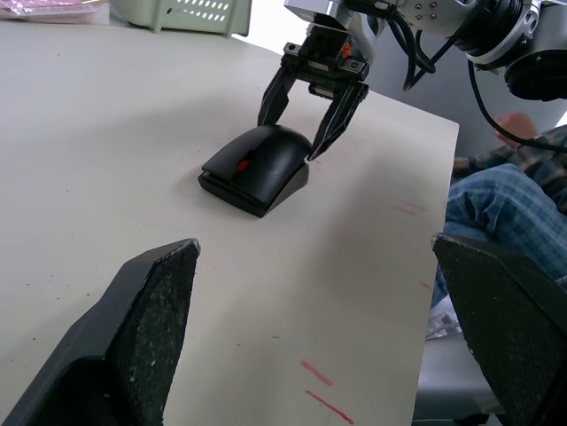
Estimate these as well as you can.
Prompt: how far apart the surface at (x=135, y=344) and the red wheel at pixel (x=242, y=164)
Response: 19.3 cm

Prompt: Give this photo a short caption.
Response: Robot gripper reaching for a computer mouse

Prompt: Work out how far the red wheel at pixel (x=242, y=164) is from the camera's viewpoint.
Response: 24.6 cm

Prompt: please estimate depth for the surface at (x=445, y=35)
Response: 30.2 cm

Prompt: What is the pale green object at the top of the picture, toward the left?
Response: It is a plastic basket or bin with holes in its side.

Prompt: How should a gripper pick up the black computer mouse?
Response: Grip it gently by its two opposite sides and lift it straight up, without pressing on the buttons or scroll wheel.

Prompt: Tell me how far into the scene the surface at (x=237, y=262) sits, measured from the camera.
Response: 19.9 cm

